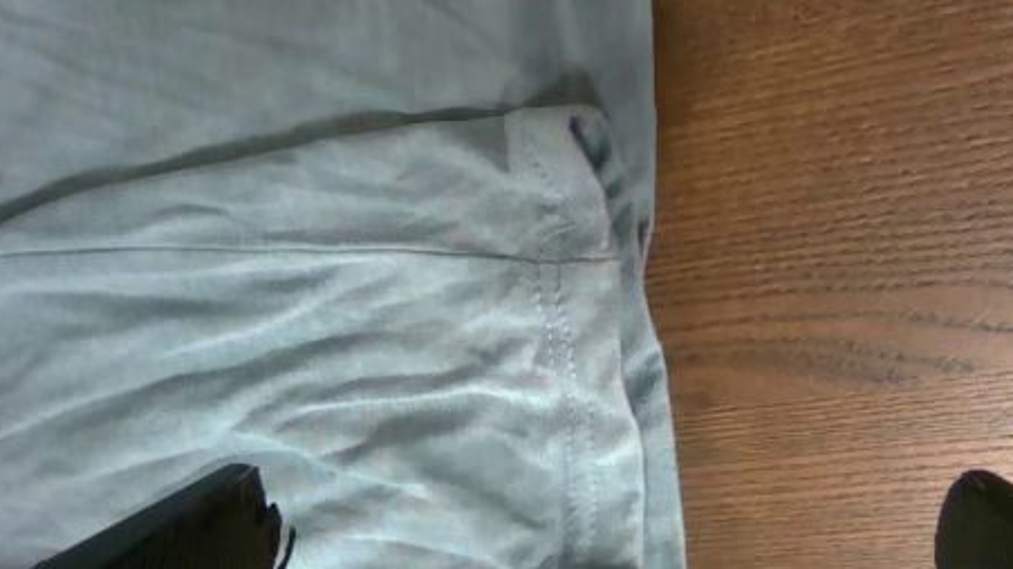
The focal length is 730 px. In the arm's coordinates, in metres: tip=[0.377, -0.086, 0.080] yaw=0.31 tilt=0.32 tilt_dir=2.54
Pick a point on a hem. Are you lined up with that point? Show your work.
Hem: at (565, 332)
Going straight down, the gripper lands at: (677, 318)
Offset right in the image ≈ -0.026 m
Offset up in the image ≈ -0.003 m
Image right, in the arm's axes = (cos(yaw), sin(yaw)) = (cos(0.31), sin(0.31)) = (0.952, 0.305)
Image up, in the arm's axes = (-sin(yaw), cos(yaw)) = (-0.305, 0.952)
Move = offset right · image right + offset up · image up = -0.026 · (0.952, 0.305) + (-0.003) · (-0.305, 0.952) = (-0.024, -0.011) m
New position = tip + move = (0.377, -0.086) + (-0.024, -0.011) = (0.353, -0.097) m
Distance to move = √((-0.024)² + (-0.011)²) = 0.026 m
Lined up (within 0.02 m)? 0.026 ≥ 0.02, so no
